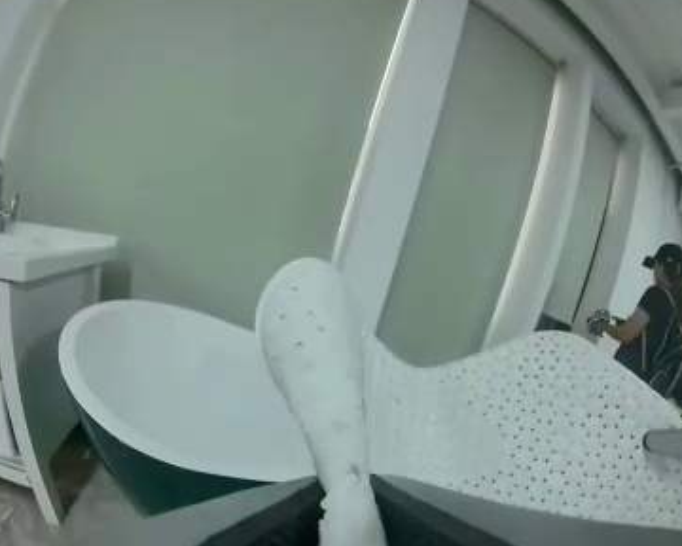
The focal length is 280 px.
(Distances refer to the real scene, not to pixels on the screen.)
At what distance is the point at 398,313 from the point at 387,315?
0.063m

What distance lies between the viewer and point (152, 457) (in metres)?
0.299

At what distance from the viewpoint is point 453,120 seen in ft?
4.329

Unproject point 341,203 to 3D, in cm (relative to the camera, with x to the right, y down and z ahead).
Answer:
(0.3, -29.4, 122.7)

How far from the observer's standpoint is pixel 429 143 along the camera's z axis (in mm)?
1145

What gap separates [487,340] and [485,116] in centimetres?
123.1

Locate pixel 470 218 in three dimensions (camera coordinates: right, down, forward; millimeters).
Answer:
(661, -295, 1419)

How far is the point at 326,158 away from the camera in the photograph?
1.190 metres

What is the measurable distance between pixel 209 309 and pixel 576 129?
2116 millimetres

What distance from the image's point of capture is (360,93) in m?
1.191

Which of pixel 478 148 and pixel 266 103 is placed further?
pixel 478 148

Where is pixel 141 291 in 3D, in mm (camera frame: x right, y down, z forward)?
(-820, 43, 1048)

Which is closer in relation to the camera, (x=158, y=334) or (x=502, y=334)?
(x=158, y=334)

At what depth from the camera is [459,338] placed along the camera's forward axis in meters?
1.503

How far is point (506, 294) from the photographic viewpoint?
1.508 metres

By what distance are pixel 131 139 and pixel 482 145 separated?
1580 mm

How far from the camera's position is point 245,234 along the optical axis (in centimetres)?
114.1

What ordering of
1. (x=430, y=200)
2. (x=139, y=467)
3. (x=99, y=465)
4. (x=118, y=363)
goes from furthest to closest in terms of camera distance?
(x=430, y=200)
(x=99, y=465)
(x=118, y=363)
(x=139, y=467)

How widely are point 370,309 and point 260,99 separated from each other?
3.162ft

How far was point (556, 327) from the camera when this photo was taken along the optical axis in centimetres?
186.0

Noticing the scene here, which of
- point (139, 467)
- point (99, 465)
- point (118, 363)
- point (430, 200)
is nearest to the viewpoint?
point (139, 467)

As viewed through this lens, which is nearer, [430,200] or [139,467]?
[139,467]

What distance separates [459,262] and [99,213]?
165.0cm
